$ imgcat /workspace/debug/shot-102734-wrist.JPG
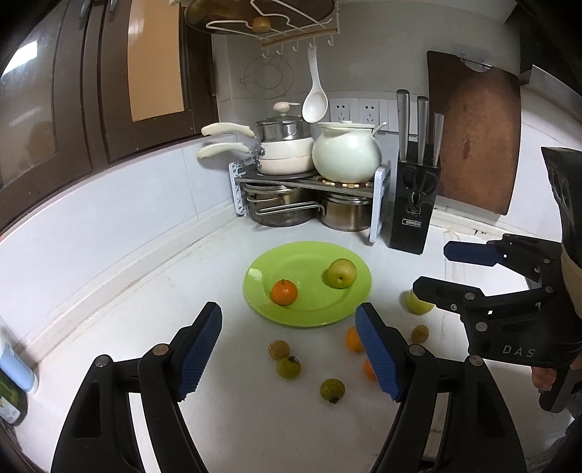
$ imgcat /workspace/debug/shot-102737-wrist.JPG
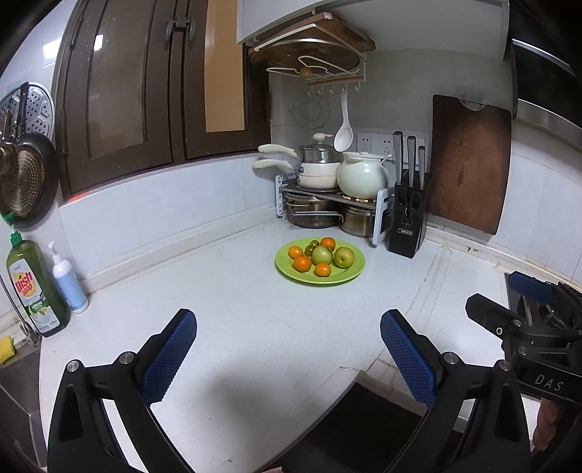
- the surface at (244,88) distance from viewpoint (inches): 26.3
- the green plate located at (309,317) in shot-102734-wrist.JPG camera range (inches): 12.3
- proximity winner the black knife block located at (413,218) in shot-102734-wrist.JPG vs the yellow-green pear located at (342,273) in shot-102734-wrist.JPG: yellow-green pear
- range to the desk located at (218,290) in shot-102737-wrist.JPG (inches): 18.4
